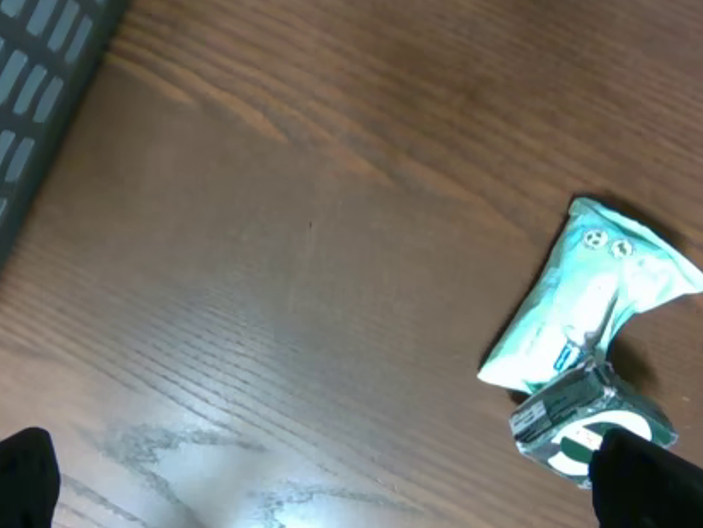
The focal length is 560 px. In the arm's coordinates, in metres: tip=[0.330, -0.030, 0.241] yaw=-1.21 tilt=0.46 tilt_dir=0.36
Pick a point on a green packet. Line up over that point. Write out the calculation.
Green packet: at (589, 402)
Going straight down, the gripper lands at: (316, 324)
Offset right in the picture ≈ 0.144 m
Offset up in the picture ≈ -0.035 m
Picture right, in the arm's axes = (cos(yaw), sin(yaw)) = (cos(-1.21), sin(-1.21)) = (0.353, -0.936)
Picture up, in the arm's axes = (-sin(yaw), cos(yaw)) = (0.936, 0.353)
Move = offset right × picture right + offset up × picture up = 0.144 × (0.353, -0.936) + (-0.035) × (0.936, 0.353) = (0.018, -0.147) m
Goal = tip + move = (0.330, -0.030) + (0.018, -0.147) = (0.348, -0.177) m
Distance to move = √(0.018² + (-0.147)²) = 0.148 m
Lined up to begin with (within 0.02 m)? 0.148 ≥ 0.02, so no
